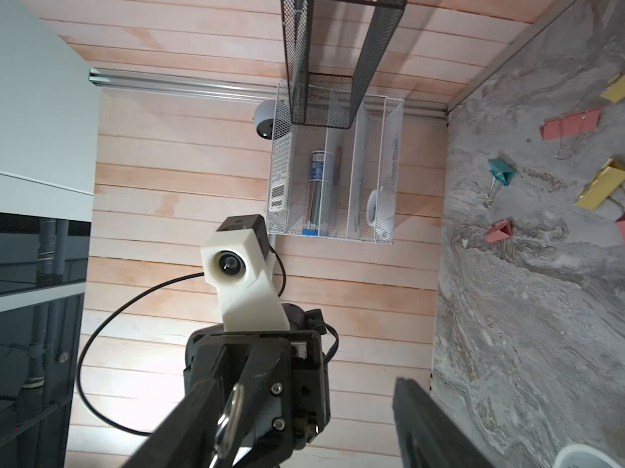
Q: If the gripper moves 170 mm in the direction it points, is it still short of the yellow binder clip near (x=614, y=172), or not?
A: yes
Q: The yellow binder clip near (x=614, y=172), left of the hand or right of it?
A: right
